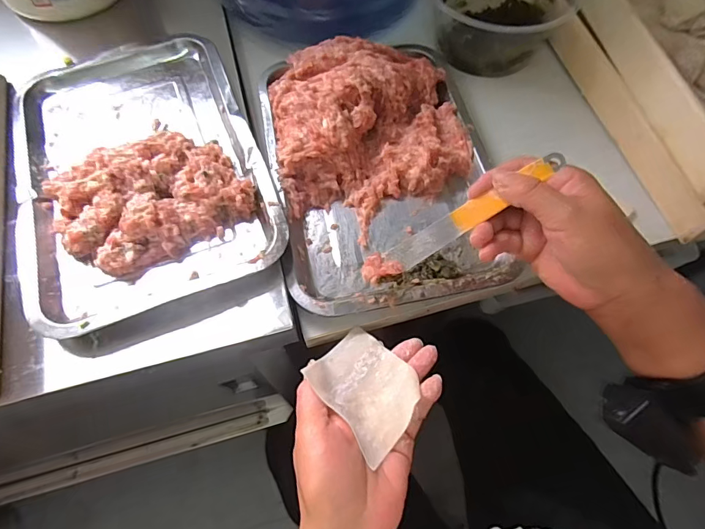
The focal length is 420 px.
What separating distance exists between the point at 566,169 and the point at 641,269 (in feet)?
0.266

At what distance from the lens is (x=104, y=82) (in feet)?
1.437

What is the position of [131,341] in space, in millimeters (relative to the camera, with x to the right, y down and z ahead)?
(-168, 59, 322)

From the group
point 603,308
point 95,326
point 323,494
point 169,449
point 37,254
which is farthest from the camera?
point 169,449

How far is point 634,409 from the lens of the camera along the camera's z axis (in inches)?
10.89

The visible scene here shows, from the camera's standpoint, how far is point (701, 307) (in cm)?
26.4

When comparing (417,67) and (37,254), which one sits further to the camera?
(417,67)

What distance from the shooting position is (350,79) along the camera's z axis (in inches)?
15.59

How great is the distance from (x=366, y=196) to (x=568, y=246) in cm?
18.8

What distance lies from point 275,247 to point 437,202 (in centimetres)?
16.6

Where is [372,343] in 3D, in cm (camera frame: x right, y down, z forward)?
(1.6, 6.3, 34.1)

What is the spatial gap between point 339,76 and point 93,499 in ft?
3.254

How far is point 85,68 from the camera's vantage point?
43.2cm

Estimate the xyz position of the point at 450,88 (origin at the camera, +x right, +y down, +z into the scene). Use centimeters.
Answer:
(10.6, -19.0, 45.4)

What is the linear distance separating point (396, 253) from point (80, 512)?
98.8 centimetres

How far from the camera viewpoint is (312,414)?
0.936 ft

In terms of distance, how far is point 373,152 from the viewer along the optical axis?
423mm

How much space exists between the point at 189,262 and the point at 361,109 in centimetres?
21.1

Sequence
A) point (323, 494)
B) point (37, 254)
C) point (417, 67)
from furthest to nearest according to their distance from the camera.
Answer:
point (417, 67)
point (37, 254)
point (323, 494)

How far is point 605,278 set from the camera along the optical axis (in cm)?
26.7

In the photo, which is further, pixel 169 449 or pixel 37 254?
pixel 169 449

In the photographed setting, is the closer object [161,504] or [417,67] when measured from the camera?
[417,67]

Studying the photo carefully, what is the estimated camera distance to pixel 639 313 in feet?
0.871
